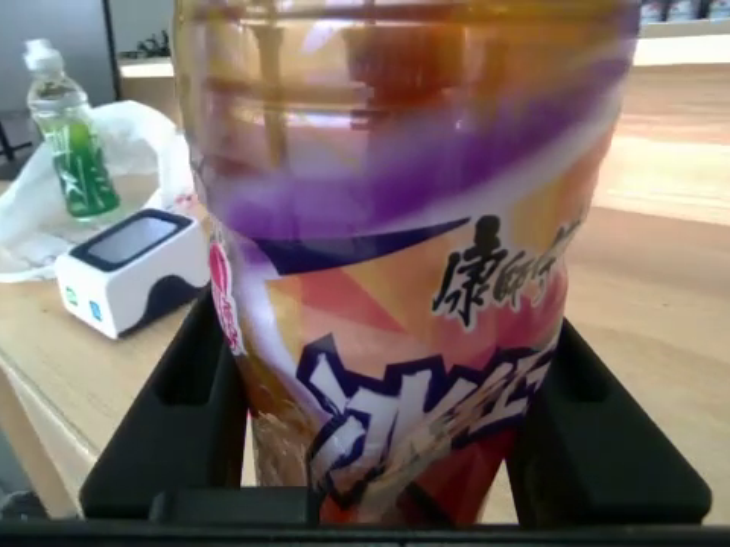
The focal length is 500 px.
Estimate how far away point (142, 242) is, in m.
0.44
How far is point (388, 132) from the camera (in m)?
0.05
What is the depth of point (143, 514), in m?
0.06
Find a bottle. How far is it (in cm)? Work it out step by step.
Location: (60, 105)
Opposite edges: (43, 137), (90, 119)
Size in pixels = sqrt((90 - 43)**2 + (137 - 119)**2) = 50 px
Real size ~ 6.1 cm
Distance = focal length * real size / size in pixels = 500 * 6.1 / 50 = 61.0 cm
